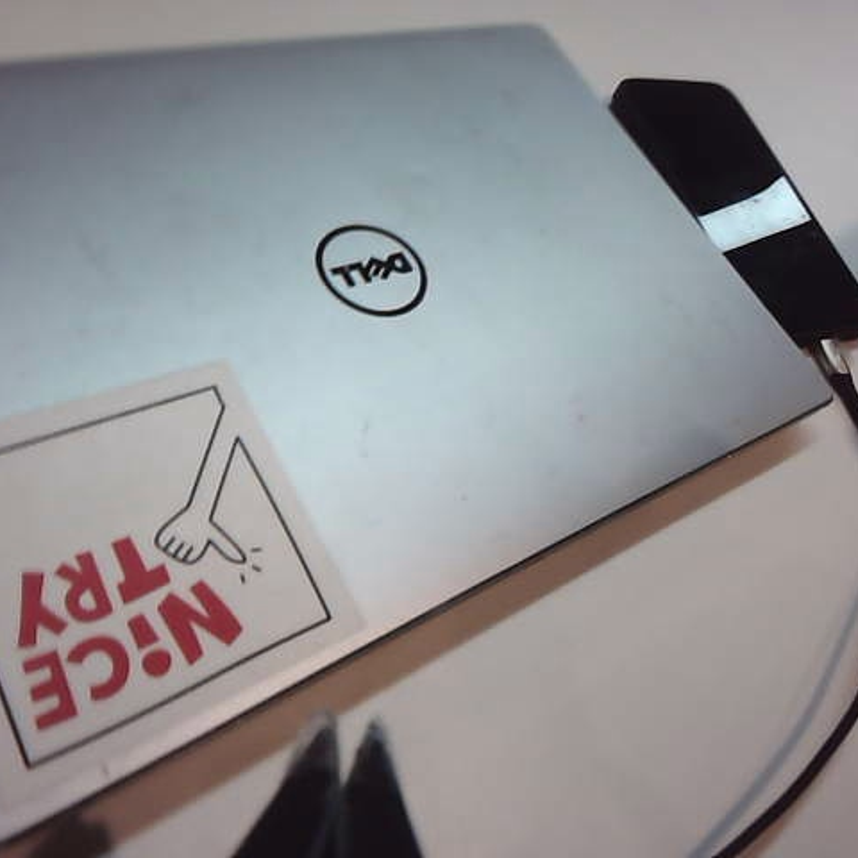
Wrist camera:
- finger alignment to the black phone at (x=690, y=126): Right: 5.5 in / up: 0.6 in.
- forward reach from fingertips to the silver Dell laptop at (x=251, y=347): 6.6 in.
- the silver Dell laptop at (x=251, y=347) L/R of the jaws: Left.
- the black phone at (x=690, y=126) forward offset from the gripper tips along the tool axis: 14.7 in.
